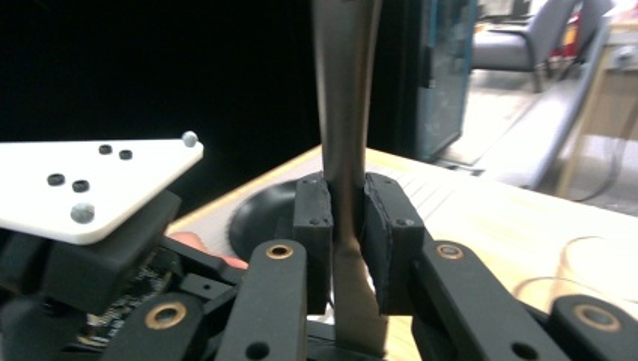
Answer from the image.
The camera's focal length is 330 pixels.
estimated depth of the point at <519, 178> ... 6 ft
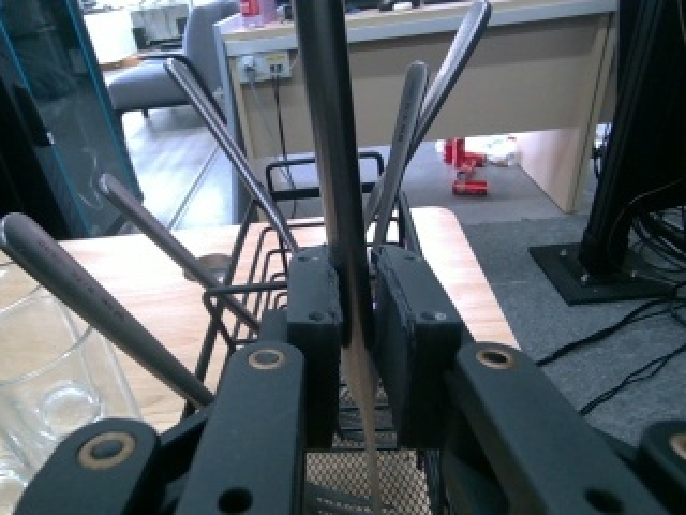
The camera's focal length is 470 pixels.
estimated depth of the point at <532, 63> ... 5 ft
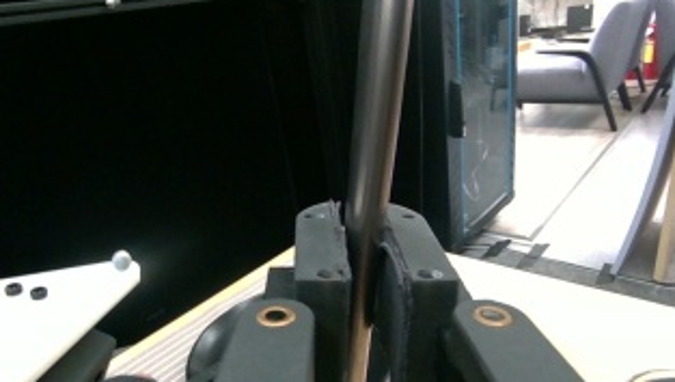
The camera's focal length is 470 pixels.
estimated depth of the point at <464, 124> ... 5 ft
